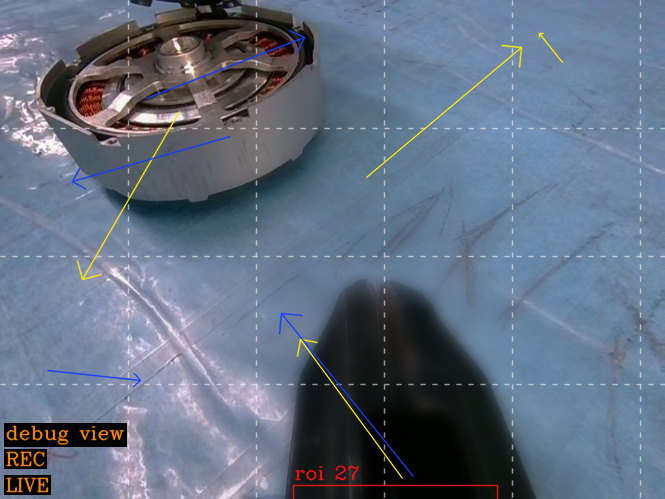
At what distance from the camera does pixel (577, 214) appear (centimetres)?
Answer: 12.6 cm
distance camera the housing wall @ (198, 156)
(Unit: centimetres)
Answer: 12.1 cm
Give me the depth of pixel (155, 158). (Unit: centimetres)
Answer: 11.9 cm
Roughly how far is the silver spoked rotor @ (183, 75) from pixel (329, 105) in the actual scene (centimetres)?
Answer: 6.2 cm
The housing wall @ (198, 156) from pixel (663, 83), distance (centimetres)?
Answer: 18.4 cm
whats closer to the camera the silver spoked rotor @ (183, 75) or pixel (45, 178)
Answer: the silver spoked rotor @ (183, 75)
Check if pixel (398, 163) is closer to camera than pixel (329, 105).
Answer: yes
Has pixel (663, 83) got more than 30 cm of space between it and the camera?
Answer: no
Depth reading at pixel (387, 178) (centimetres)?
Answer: 14.4 cm
